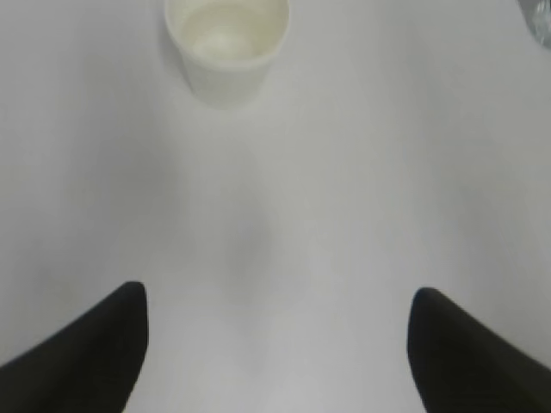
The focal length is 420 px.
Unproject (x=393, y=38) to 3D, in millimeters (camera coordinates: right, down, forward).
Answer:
(95, -125, 344)

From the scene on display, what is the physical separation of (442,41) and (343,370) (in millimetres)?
266

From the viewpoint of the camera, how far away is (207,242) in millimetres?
281

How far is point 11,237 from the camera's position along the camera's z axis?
0.265 metres

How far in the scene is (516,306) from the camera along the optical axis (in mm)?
299

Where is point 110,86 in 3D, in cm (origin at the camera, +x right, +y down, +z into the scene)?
(-11.6, -7.5, 30.0)

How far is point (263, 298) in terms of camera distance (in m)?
0.277

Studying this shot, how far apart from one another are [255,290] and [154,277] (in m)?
0.065

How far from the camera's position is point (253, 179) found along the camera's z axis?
0.972 ft

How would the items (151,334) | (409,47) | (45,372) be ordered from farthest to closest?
(409,47) → (151,334) → (45,372)

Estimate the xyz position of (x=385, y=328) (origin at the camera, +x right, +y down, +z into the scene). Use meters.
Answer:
(0.073, 0.090, 0.283)

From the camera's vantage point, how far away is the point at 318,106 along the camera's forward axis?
31.8 centimetres

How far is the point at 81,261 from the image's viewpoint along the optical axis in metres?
0.267

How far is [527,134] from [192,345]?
295 millimetres

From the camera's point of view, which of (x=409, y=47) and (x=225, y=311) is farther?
(x=409, y=47)

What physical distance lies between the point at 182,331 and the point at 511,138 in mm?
283

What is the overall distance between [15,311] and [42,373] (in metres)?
0.222

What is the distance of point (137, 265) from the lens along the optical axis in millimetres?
271

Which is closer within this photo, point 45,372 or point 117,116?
point 45,372

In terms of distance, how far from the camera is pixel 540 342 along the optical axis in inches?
11.62

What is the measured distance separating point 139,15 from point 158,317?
0.219m

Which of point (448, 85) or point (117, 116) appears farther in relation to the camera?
point (448, 85)

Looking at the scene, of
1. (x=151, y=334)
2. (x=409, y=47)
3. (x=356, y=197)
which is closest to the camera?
(x=151, y=334)
